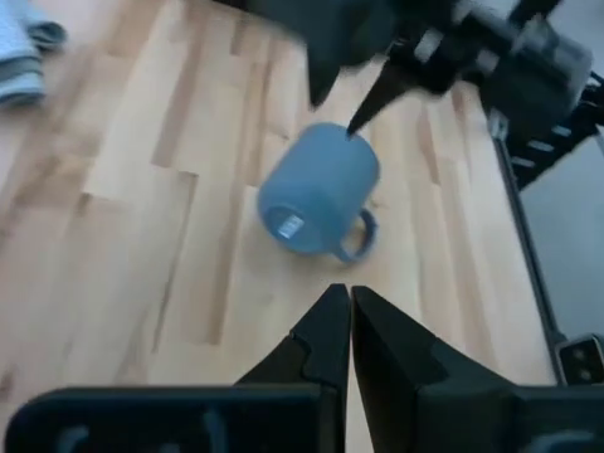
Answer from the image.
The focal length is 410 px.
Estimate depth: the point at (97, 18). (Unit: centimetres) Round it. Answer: 44 cm
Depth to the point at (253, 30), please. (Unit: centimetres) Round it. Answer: 51 cm
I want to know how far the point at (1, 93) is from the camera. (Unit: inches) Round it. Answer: 13 in
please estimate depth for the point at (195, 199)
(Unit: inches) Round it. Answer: 14 in
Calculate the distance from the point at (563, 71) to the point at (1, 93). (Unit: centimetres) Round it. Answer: 39 cm
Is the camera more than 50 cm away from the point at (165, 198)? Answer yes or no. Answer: No
